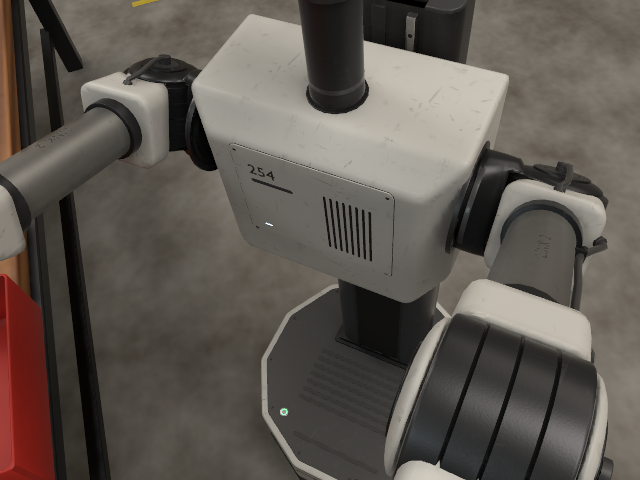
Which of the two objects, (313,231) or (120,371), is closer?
(313,231)

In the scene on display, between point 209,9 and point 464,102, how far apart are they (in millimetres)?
2514

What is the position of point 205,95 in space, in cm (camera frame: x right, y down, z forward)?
(-13.0, -16.4, 66.4)

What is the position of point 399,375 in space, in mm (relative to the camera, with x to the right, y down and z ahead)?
(200, 341, 1475)

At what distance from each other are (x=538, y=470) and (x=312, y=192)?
45.4 centimetres

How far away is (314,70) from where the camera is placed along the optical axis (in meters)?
0.59

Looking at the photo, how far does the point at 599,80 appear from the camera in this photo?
92.47 inches

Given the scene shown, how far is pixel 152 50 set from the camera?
269.1cm

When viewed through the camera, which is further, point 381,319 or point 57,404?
point 381,319

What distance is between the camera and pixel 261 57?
0.68 m

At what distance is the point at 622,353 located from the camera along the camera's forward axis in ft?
5.64

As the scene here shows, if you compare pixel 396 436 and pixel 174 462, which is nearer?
pixel 396 436

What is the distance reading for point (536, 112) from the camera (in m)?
2.28

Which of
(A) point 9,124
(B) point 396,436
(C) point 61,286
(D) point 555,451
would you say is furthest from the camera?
(C) point 61,286

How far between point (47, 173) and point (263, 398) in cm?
101.5

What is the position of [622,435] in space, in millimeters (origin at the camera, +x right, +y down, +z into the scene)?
(823, 532, 1593)

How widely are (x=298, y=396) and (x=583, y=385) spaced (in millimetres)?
1257

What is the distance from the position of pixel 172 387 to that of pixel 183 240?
1.770 ft

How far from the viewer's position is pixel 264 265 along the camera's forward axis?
1.99 meters

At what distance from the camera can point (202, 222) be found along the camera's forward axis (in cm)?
211.6

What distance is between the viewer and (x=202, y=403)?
5.710ft

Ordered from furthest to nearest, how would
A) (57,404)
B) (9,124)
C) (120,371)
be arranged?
(120,371) → (9,124) → (57,404)

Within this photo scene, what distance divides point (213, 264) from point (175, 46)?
122.6 cm
